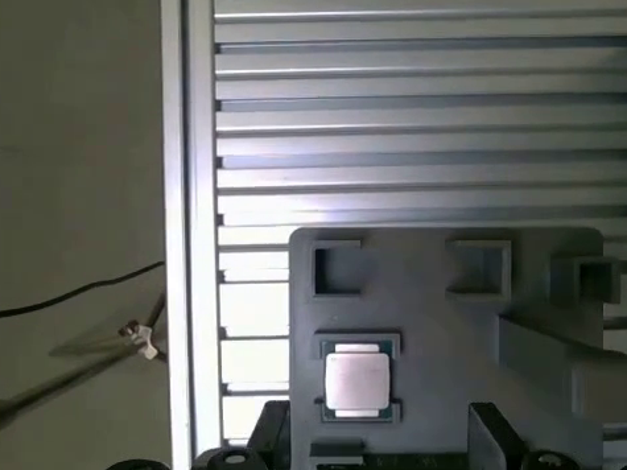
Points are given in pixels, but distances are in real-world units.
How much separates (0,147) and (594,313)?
50.39 inches

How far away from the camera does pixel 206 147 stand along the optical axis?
0.37 metres

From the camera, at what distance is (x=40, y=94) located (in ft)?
4.00

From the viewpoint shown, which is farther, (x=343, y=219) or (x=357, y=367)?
(x=343, y=219)

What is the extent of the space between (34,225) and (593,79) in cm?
119.3

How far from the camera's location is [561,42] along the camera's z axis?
35.9 cm

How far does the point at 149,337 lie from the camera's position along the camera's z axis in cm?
91.5

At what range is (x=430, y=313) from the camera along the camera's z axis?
352mm

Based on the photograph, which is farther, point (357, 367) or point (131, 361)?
point (131, 361)

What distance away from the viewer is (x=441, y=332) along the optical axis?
1.153ft

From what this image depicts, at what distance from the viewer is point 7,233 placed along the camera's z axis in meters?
1.21

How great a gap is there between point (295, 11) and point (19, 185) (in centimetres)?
107.0

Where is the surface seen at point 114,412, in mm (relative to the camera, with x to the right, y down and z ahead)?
(-460, 411, 1208)

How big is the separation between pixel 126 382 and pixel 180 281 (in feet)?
3.13

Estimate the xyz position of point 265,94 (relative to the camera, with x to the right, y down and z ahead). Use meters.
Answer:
(-0.033, -0.097, 0.369)

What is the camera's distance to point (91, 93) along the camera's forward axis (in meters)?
1.21
